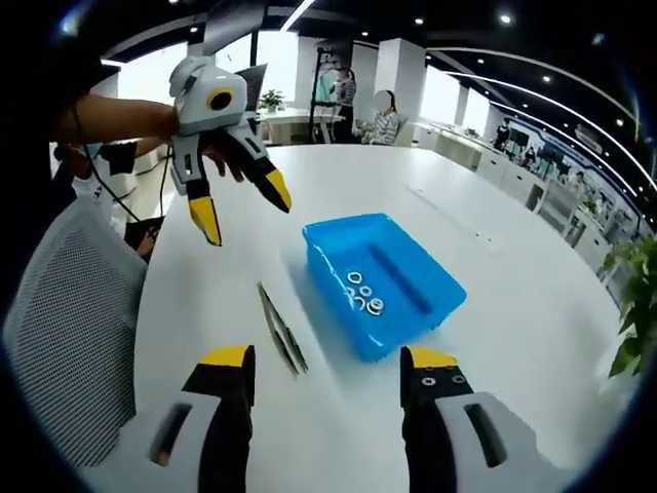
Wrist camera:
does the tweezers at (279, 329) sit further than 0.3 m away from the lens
no
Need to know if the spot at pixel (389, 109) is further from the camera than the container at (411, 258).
yes
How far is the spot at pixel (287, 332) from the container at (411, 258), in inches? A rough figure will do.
They're about 7 in apart.
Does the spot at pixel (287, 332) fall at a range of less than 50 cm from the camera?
yes
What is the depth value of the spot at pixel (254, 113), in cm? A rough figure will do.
Close to 73 cm.
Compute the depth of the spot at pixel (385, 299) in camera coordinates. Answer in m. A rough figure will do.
Approximately 0.25 m.
